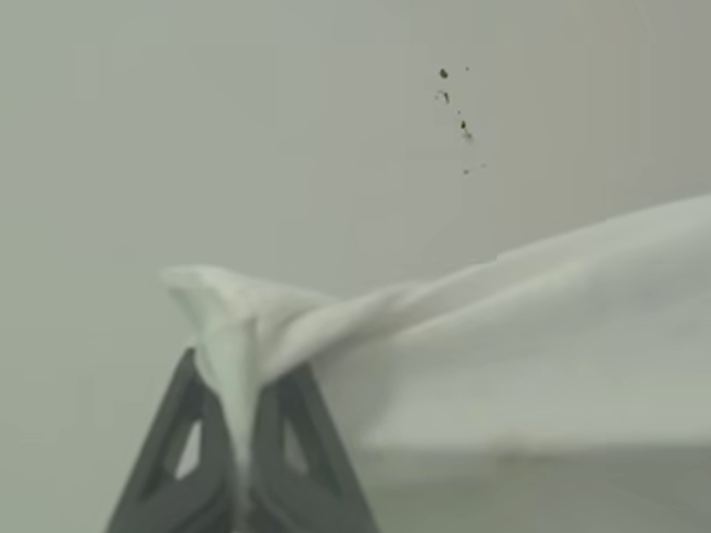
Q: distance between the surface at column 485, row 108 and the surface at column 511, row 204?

47 mm

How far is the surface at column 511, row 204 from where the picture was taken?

410 mm

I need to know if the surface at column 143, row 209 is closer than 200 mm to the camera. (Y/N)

N

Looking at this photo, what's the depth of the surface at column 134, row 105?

394 mm

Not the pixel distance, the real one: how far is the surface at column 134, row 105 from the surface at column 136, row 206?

48 mm

